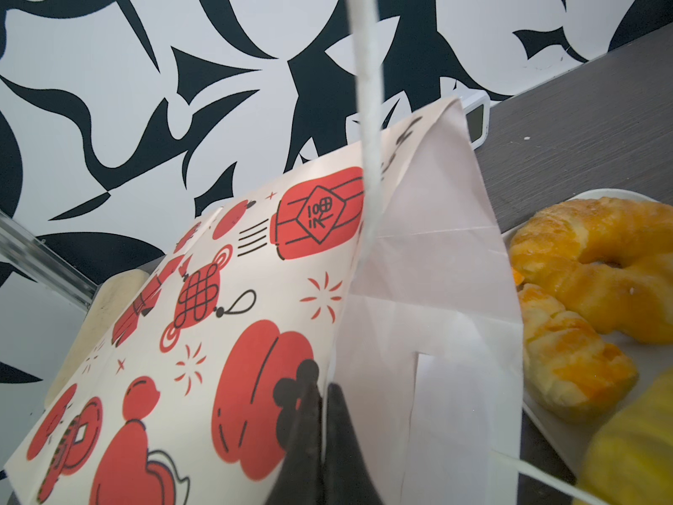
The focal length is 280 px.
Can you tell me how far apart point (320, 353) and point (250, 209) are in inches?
4.86

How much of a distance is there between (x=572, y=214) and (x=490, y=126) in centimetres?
24.7

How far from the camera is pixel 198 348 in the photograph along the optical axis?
144mm

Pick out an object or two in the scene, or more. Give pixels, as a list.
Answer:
- ring loaf [605, 262]

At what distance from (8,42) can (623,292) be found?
25.00 inches

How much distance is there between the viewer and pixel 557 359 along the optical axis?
19.6 cm

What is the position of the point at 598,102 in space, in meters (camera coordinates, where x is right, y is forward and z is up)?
(0.378, 0.424, 0.204)

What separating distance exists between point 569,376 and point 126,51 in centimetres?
53.2

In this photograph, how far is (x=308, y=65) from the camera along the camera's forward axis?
0.403m

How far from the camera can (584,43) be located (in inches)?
20.18

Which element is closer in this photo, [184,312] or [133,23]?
[184,312]

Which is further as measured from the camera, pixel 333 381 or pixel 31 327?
pixel 31 327

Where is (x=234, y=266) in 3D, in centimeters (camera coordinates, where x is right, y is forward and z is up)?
(-6.1, 16.7, -0.7)

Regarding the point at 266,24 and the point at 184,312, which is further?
the point at 266,24

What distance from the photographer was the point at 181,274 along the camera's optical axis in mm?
203

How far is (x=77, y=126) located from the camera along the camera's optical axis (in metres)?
0.359

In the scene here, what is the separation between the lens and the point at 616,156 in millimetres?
352

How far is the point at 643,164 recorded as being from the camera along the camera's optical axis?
334mm
